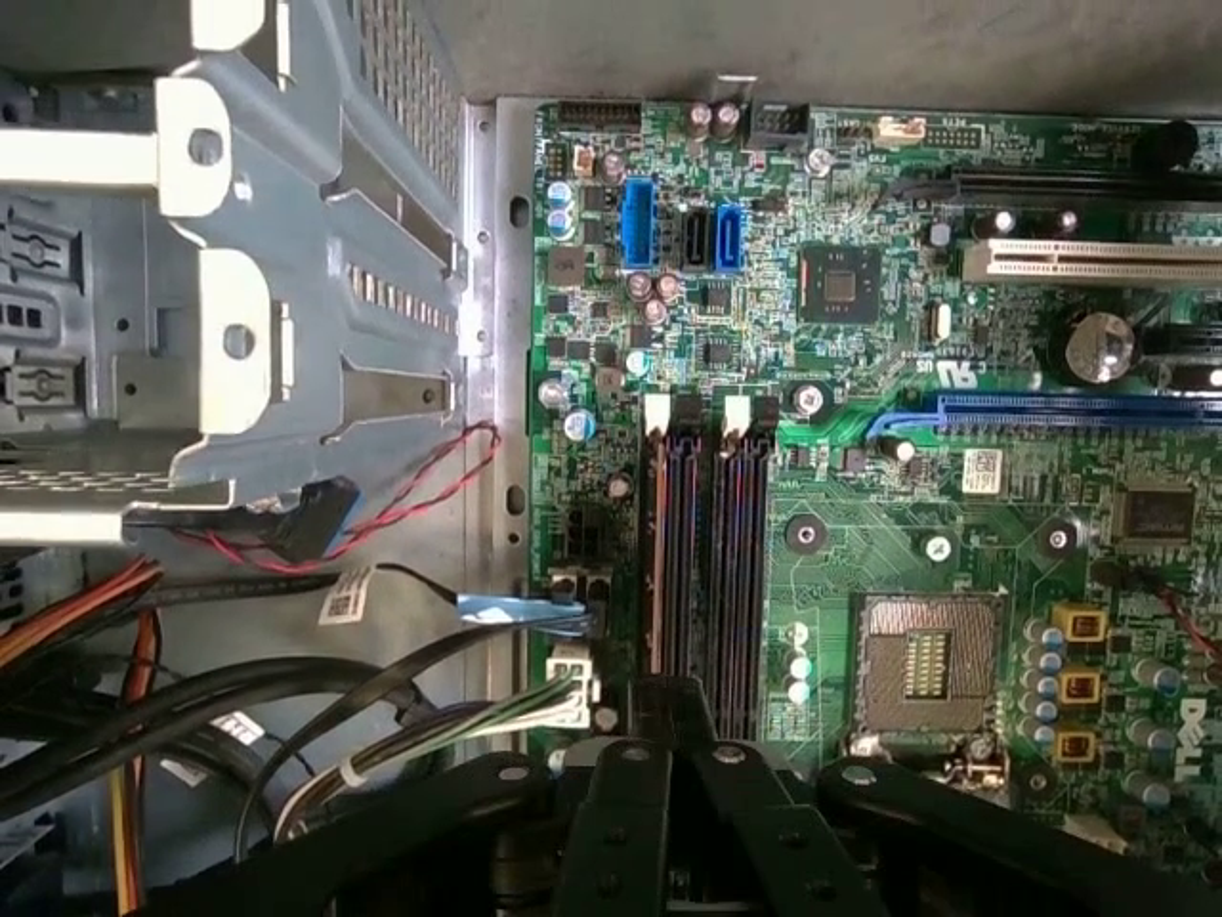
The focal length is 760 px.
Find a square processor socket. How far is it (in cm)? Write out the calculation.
Position in the image: (927, 648)
Opposite edges: (858, 663), (995, 663)
Span in the image = 995 − 858 = 137 px
Actual span ≈ 4.1 cm
Distance from the camera = focal length × actual span / span in the image = 760 × 4.1 / 137 = 22.7 cm
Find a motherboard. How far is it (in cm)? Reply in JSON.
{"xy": [875, 392], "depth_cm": 21.5}
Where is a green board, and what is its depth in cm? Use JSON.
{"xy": [757, 329], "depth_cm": 21.3}
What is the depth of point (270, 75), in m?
0.083
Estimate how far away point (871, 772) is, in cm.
10.8
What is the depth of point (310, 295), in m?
0.100
